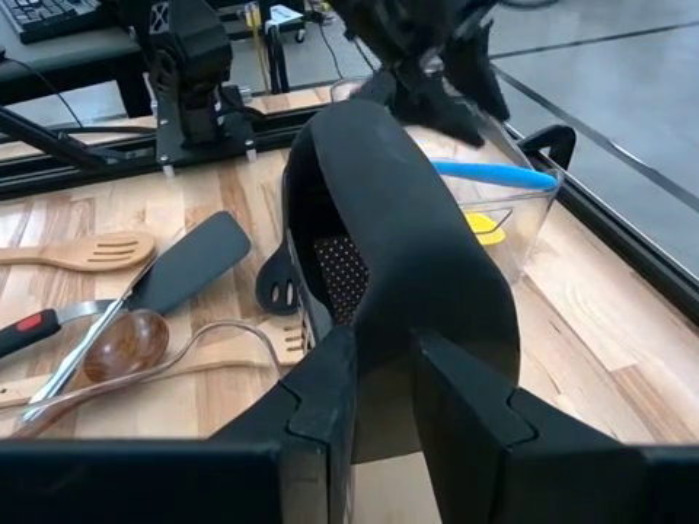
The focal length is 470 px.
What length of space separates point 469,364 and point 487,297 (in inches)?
1.54

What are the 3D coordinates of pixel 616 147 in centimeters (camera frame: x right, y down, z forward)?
(126.1, -54.0, 225.7)

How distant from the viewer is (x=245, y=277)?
452 mm

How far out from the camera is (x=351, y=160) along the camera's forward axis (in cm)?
13.7

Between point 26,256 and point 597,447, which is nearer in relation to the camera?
point 597,447

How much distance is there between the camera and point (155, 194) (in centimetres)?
56.4

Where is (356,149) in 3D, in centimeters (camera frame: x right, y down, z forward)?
(0.2, -3.3, 13.9)

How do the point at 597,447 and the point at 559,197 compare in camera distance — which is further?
the point at 559,197

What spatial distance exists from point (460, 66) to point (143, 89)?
680mm

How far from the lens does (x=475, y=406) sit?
6.7 cm

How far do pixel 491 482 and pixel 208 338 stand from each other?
364 millimetres

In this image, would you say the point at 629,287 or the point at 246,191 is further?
the point at 246,191

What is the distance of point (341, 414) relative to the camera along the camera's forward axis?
0.071 meters

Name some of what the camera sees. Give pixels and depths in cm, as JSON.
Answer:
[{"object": "broad black utensil", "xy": [194, 264], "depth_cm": 42.7}]

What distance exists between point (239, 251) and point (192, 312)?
2.72 inches

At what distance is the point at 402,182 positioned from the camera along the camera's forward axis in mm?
123

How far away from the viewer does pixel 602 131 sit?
238.1 cm

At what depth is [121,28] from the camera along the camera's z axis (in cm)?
84.7
